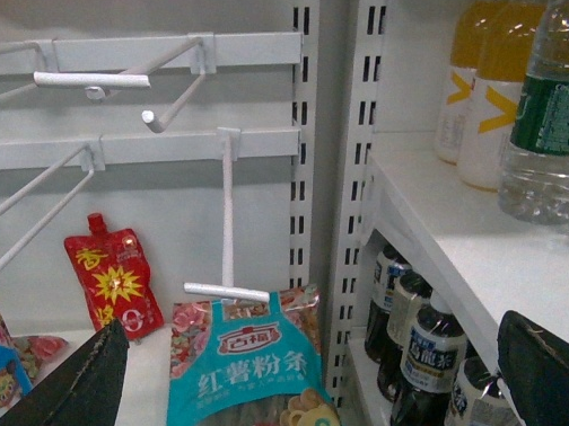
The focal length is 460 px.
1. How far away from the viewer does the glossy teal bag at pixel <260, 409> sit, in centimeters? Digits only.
43.2
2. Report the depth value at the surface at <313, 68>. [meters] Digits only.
0.507
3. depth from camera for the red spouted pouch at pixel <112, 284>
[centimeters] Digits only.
55.6
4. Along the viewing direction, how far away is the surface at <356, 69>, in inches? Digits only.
20.0
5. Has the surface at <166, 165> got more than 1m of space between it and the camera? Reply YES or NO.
NO.
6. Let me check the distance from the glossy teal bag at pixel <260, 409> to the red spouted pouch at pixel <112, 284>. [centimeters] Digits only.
25.0
